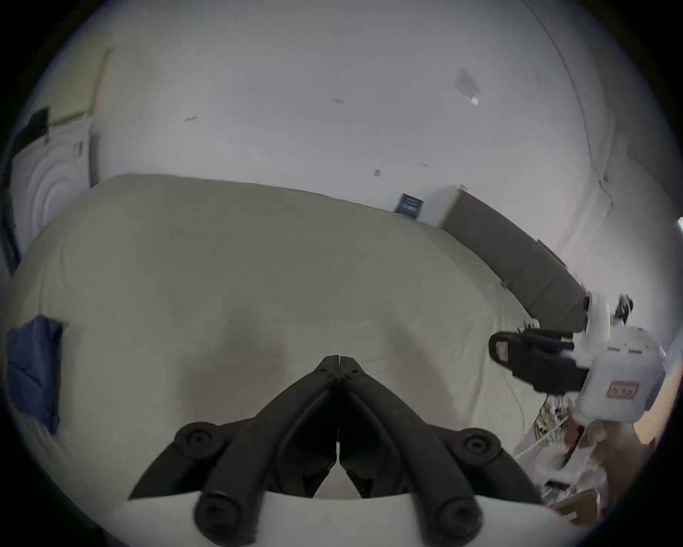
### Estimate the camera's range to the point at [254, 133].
It's roughly 69.1 centimetres from the lens.

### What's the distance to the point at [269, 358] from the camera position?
25.5 centimetres.

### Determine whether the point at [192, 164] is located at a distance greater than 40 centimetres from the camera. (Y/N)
Y

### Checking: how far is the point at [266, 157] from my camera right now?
I'd estimate 78.3 centimetres.

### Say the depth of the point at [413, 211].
Close to 122.0 centimetres.

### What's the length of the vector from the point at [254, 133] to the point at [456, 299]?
roughly 103.0 centimetres

